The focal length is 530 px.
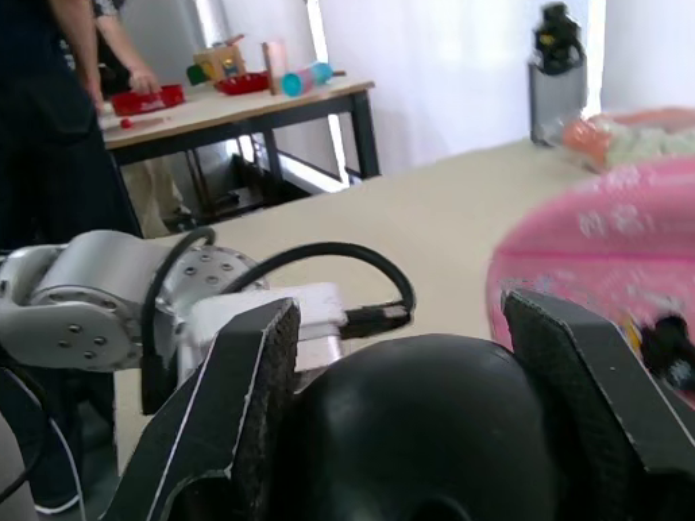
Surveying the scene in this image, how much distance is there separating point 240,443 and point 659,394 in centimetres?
5.0

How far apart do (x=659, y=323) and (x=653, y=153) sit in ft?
1.447

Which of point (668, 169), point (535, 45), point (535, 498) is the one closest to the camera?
point (535, 498)

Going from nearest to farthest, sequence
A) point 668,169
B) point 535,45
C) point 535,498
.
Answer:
point 535,498, point 668,169, point 535,45

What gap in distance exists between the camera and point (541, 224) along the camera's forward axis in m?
0.266

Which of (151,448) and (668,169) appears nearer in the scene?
(151,448)

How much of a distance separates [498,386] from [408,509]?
21 millimetres

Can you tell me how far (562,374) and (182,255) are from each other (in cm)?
20.9

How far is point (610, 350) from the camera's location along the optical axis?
0.068 m

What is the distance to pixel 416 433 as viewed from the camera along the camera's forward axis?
0.065 m

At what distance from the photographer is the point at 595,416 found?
6.3 cm

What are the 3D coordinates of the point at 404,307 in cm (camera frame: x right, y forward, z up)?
(2.1, 19.4, -1.7)

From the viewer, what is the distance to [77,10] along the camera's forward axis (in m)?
1.075

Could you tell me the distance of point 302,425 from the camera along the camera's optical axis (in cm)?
7.4

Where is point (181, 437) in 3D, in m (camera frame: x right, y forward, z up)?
(-0.019, 0.061, -0.021)

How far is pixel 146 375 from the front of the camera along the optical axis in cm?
22.6

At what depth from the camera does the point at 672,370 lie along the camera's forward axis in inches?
7.76

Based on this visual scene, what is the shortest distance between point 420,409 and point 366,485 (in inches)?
0.45

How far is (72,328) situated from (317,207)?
524 millimetres

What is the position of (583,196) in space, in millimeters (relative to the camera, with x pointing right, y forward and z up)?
(114, 256, 31)

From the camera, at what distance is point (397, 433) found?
65mm

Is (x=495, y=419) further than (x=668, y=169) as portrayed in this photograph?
No

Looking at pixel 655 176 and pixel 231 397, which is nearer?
pixel 231 397
